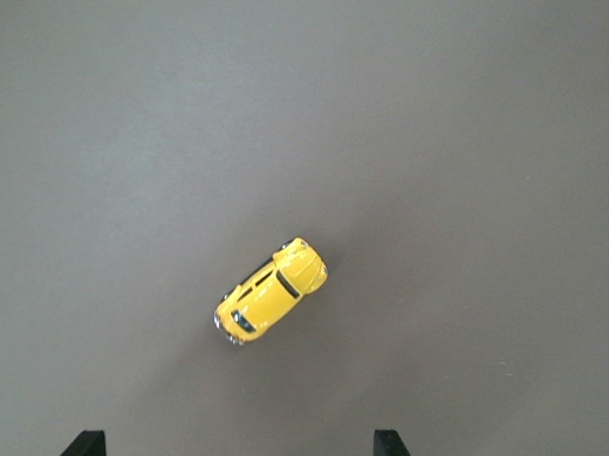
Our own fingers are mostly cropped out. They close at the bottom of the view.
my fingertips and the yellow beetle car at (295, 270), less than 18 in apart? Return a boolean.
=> true
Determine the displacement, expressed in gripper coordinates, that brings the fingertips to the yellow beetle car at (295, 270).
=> 1.3 in right, then 1.5 in up, then 9.2 in forward
